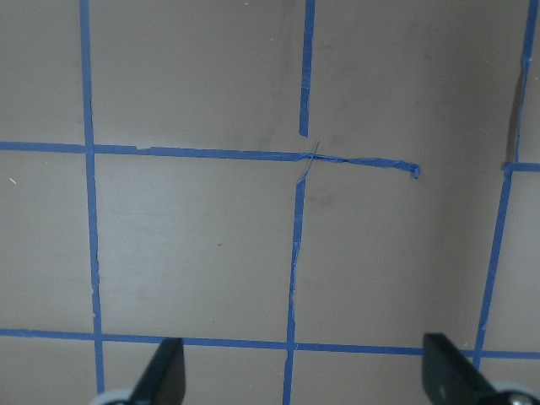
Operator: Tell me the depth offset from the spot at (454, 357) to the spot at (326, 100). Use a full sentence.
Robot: The range offset of the spot at (326, 100) beyond the spot at (454, 357) is 12.1 in.
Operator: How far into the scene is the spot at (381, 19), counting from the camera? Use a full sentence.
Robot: In camera coordinates, the spot at (381, 19) has a depth of 16.3 in.
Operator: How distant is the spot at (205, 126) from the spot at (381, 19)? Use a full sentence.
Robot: Between the spot at (381, 19) and the spot at (205, 126), the distance is 8.7 in.
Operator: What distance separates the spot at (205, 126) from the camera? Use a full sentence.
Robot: From the viewpoint of this photo, the spot at (205, 126) is 17.4 in away.
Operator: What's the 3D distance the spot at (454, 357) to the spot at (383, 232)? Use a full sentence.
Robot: The distance separating the spot at (454, 357) and the spot at (383, 232) is roughly 13.6 in.
